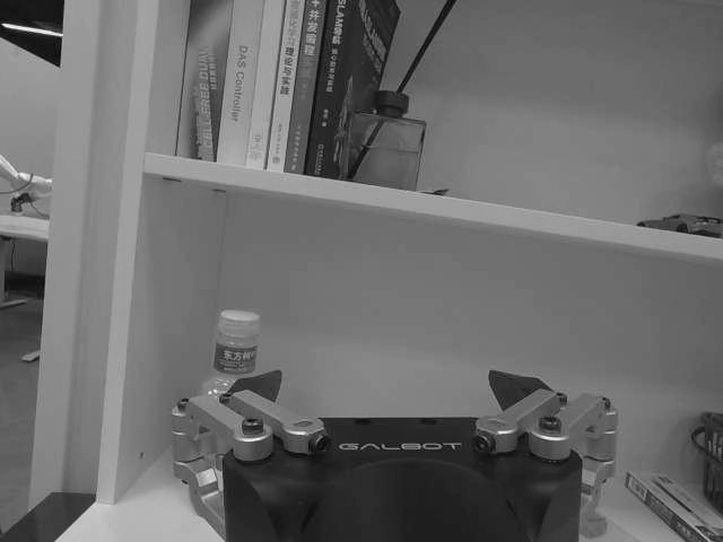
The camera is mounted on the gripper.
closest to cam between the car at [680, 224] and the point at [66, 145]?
car at [680, 224]

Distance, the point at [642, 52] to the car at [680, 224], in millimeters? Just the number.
285

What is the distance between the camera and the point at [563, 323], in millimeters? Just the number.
562

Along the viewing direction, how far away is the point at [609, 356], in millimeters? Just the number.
564

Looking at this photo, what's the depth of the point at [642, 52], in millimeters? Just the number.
526

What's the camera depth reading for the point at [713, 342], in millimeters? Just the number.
558

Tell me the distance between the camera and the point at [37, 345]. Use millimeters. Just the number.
2436

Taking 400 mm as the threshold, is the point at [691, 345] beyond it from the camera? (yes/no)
yes

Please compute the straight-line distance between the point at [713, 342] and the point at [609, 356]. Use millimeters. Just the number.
142

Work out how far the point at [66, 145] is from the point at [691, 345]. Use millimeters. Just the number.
907

